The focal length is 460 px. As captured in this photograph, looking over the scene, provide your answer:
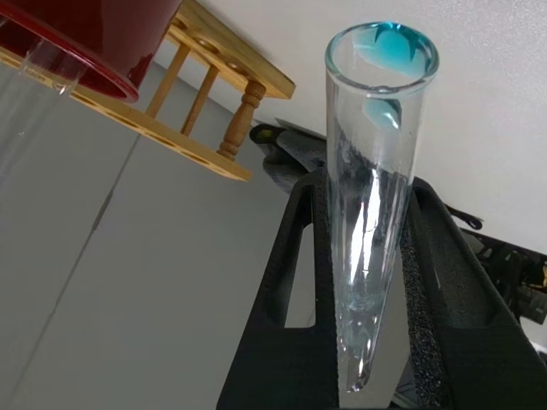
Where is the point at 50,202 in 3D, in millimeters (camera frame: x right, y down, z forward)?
(-226, -3, 498)

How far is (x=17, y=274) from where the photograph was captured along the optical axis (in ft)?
1.627

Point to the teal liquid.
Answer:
(391,38)

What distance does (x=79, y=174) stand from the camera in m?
0.509

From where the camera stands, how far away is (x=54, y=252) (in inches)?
20.21

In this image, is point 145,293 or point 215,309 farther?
point 215,309

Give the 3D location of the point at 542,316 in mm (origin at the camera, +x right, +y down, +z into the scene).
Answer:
(1516, 633, 2432)

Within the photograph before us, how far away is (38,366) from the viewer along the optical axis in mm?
533

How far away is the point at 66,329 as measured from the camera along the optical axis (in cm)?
54.4

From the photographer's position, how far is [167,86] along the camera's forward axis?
358 millimetres

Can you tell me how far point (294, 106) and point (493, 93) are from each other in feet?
0.734

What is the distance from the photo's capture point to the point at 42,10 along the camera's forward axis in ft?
0.387

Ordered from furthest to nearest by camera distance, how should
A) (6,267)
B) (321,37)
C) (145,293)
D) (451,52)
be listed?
(145,293)
(6,267)
(321,37)
(451,52)

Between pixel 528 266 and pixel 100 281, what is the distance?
2.563 metres

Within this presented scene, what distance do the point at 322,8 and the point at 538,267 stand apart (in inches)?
107.86

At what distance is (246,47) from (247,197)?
35.3 cm

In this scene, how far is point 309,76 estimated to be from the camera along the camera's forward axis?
0.333 m

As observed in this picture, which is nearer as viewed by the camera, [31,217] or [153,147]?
[31,217]
